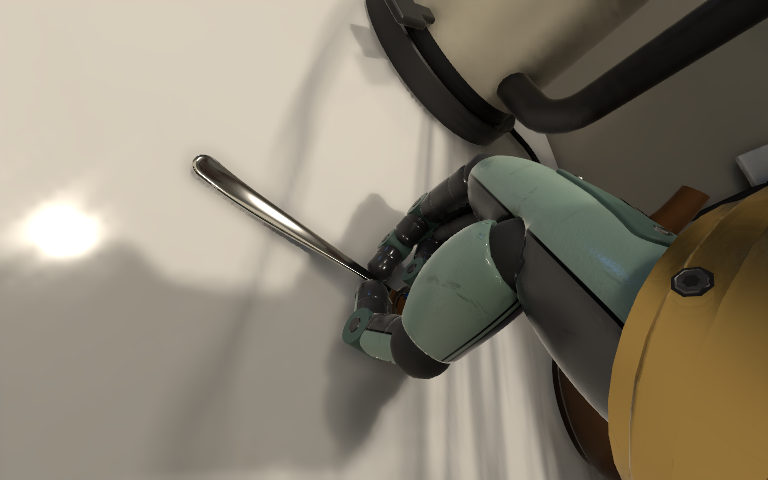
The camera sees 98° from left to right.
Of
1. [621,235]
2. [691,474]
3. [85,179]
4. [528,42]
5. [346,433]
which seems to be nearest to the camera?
[691,474]

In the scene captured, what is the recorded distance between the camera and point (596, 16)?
0.215m

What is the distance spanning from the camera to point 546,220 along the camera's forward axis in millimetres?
70

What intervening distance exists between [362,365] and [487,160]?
0.307 ft

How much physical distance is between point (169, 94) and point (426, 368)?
0.441ft

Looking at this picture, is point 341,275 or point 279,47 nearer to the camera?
point 341,275

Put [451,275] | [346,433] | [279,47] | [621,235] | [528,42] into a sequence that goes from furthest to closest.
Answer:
[528,42]
[279,47]
[346,433]
[451,275]
[621,235]

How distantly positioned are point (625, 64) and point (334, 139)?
16.8 cm

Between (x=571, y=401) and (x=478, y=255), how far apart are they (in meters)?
0.197

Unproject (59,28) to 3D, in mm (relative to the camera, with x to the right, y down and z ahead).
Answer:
(-107, -70, 110)

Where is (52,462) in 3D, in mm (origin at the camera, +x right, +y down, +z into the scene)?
(-75, 51, 76)

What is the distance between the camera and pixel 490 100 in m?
0.262

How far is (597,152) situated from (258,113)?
430 millimetres

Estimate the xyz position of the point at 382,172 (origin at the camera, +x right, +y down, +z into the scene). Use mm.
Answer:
(-1, -39, 196)

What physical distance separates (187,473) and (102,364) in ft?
0.121

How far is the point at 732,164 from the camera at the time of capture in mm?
330

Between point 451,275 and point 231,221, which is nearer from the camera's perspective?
point 451,275

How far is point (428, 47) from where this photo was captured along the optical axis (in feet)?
0.791

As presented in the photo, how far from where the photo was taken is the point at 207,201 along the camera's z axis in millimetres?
121

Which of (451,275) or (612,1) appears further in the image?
(612,1)

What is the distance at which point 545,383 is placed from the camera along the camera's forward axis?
9.00 inches

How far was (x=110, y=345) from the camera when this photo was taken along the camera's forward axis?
90mm

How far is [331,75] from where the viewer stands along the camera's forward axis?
7.78 inches
